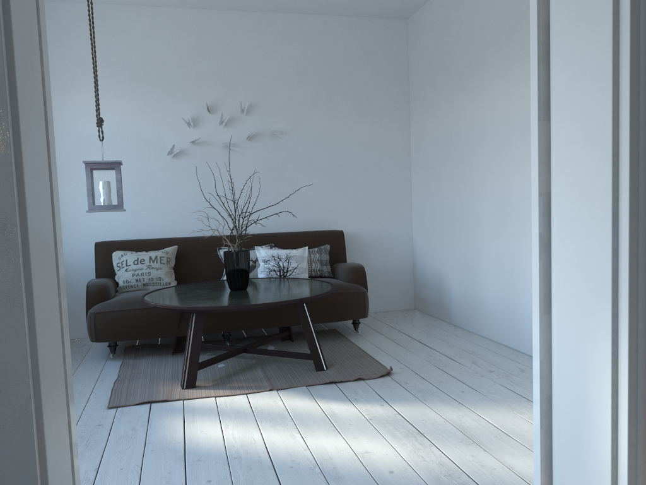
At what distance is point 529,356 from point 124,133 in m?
3.68

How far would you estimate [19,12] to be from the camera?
3.48 feet

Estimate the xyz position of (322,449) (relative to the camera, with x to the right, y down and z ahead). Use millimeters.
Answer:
(-1, 851, 2416)

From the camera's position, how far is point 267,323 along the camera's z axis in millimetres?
4217

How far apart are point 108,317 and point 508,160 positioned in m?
3.01

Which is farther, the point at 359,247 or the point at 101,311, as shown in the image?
the point at 359,247

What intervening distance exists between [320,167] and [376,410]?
9.51 feet

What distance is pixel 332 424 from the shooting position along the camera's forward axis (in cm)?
270

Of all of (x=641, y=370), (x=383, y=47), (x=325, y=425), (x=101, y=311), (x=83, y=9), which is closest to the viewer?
(x=641, y=370)

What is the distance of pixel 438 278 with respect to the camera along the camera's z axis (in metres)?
5.04

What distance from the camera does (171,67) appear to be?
191 inches

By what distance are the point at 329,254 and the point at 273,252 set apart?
0.61 m

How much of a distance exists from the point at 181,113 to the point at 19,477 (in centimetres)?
430

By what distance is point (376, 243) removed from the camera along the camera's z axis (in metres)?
5.44

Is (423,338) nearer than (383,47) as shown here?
Yes

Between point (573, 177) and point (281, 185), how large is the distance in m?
3.86

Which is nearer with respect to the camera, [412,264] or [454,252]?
[454,252]

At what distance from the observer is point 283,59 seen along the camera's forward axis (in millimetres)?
5092

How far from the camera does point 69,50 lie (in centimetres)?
464

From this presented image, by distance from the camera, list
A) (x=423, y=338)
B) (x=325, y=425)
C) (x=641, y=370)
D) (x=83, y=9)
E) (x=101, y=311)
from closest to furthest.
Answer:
(x=641, y=370), (x=325, y=425), (x=101, y=311), (x=423, y=338), (x=83, y=9)

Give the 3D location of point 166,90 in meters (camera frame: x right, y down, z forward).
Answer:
(-1.36, -1.41, 4.85)

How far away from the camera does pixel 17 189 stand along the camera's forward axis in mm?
1022

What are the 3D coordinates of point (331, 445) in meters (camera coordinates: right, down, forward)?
(0.04, 0.84, 2.45)
